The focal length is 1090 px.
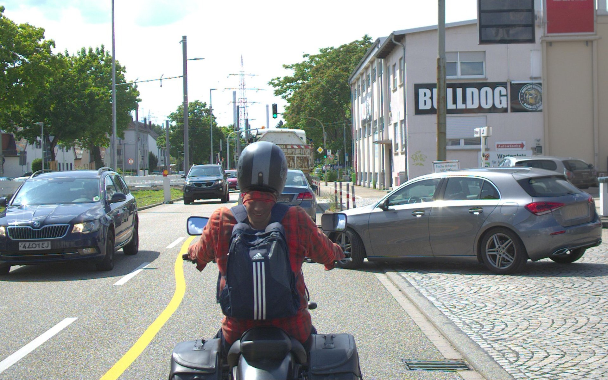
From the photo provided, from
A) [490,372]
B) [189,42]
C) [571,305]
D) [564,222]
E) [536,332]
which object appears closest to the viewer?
[490,372]

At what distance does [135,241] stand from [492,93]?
34.4 meters

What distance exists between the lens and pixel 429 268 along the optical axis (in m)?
15.8

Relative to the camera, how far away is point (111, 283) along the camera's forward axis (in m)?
14.3

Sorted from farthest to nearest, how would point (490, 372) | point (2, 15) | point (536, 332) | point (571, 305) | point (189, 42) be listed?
point (189, 42) → point (2, 15) → point (571, 305) → point (536, 332) → point (490, 372)

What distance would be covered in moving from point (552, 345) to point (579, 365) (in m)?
0.82

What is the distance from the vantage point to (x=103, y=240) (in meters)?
15.8

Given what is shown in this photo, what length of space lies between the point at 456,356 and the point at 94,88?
6877 cm

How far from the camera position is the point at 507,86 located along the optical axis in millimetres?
49508

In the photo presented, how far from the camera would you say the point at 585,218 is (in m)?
14.1

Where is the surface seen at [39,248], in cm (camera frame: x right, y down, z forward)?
(-385, 91, 1591)

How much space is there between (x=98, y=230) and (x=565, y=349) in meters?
9.44

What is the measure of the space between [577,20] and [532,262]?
1267cm

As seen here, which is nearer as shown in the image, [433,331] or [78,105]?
[433,331]

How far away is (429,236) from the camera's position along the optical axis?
15.2 meters

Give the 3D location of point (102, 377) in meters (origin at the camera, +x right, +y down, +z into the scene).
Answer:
(-1.47, 1.40, 8.00)

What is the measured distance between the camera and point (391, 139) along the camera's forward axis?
208 feet

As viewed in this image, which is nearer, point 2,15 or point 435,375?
point 435,375

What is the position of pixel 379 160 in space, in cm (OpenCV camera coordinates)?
(517, -173, 7237)

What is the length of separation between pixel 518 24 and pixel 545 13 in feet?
2.17

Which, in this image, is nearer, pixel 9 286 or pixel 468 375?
pixel 468 375

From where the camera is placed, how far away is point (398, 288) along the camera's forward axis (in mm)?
13866

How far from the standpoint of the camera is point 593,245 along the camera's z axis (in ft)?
46.4
